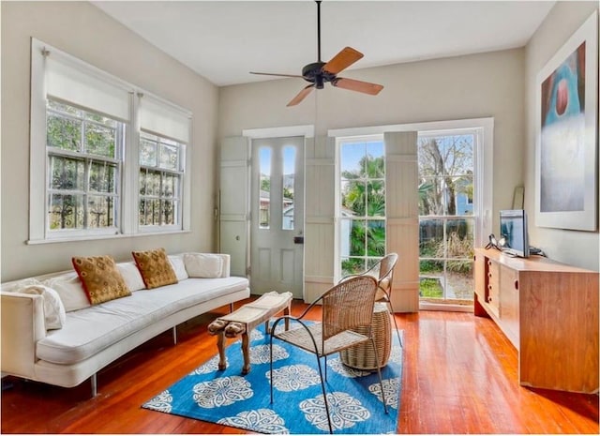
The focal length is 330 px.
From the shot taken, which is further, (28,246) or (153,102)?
(153,102)

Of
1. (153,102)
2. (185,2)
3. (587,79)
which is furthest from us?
(153,102)

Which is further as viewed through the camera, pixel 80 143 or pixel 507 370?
pixel 80 143

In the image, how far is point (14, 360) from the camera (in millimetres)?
2072

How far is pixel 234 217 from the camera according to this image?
15.9 feet

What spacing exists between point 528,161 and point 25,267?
491 cm

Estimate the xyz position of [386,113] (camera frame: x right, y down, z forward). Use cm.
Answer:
(112, -134, 425)

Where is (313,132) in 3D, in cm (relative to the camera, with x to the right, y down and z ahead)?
(19, -118, 454)

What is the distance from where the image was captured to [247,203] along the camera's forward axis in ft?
15.9

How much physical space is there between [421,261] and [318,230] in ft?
4.52

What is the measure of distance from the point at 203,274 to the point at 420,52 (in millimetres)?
3678

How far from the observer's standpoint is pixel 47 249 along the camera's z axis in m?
2.77

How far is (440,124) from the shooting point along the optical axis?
4035 millimetres

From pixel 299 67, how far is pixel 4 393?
4276 mm

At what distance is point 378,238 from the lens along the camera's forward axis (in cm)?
434

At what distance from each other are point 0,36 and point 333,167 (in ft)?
11.0

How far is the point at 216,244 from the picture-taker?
502 centimetres

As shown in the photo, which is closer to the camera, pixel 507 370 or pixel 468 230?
pixel 507 370

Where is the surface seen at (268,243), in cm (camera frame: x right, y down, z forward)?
(-46, 37, 484)

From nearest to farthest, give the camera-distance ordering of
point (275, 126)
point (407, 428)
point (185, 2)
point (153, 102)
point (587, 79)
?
point (407, 428) → point (587, 79) → point (185, 2) → point (153, 102) → point (275, 126)

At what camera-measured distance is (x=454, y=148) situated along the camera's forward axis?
13.5 feet

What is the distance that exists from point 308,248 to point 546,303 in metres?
2.70

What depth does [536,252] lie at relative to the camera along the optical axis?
308 centimetres
